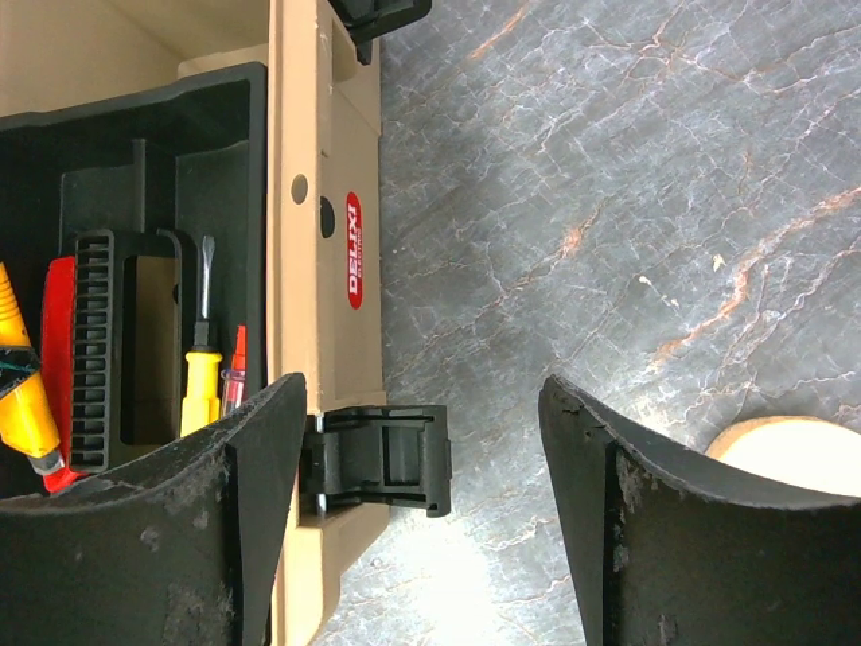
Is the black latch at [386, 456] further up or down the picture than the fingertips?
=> The black latch at [386, 456] is further down in the picture.
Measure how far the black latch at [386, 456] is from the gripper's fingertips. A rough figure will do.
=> My estimate: 5 inches.
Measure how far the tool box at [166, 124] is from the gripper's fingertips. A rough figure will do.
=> My estimate: 9 inches.
